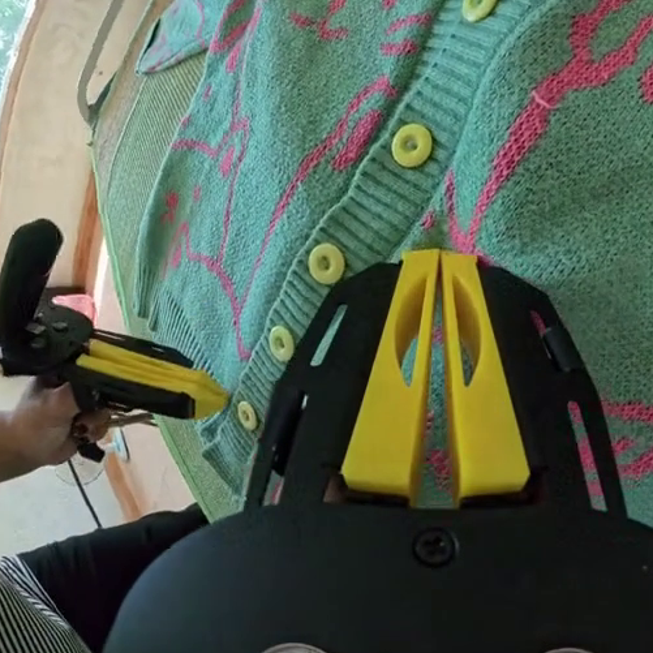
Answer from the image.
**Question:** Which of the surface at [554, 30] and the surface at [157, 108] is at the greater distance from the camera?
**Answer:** The surface at [157, 108]

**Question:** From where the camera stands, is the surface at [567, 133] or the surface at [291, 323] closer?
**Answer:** The surface at [567, 133]

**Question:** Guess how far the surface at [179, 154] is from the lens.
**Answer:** 33 centimeters

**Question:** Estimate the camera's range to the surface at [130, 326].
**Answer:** 48 centimeters

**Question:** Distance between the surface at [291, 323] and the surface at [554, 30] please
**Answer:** 20 centimeters

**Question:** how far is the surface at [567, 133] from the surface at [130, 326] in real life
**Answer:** 52 centimeters

